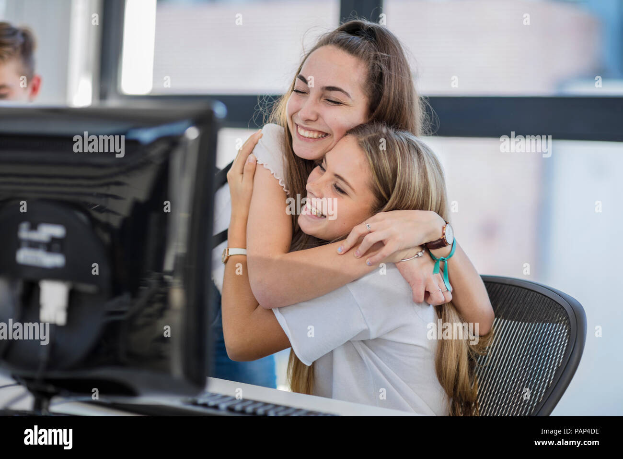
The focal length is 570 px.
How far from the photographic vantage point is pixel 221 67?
3.00 metres

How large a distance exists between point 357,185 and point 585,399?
1542 millimetres

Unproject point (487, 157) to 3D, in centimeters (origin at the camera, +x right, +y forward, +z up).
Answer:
(75, 242, 31)

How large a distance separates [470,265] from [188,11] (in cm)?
241

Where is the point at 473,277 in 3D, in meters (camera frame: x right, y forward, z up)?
(0.37, 1.30, -0.11)

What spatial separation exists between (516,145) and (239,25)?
5.14 ft

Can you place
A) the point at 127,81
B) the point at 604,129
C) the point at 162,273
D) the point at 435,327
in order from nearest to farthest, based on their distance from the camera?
the point at 162,273, the point at 435,327, the point at 604,129, the point at 127,81

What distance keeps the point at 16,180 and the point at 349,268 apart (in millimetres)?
668

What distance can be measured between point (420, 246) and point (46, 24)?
2.84m

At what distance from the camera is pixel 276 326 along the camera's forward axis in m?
1.27

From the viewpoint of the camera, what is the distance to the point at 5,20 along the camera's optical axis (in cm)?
301

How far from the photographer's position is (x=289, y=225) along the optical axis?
53.8 inches

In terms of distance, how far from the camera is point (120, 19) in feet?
10.7

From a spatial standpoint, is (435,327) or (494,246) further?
(494,246)

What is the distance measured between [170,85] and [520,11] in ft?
5.94

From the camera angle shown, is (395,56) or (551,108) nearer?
(395,56)

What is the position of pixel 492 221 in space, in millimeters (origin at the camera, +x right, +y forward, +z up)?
(777, 2439, 36)

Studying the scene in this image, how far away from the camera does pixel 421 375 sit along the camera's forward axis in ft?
4.00

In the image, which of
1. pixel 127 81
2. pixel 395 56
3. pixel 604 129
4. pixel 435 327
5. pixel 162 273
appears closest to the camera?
pixel 162 273

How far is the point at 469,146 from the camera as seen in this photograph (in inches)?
96.3

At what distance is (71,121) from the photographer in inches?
28.8

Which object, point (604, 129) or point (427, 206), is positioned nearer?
point (427, 206)

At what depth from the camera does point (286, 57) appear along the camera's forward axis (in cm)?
288
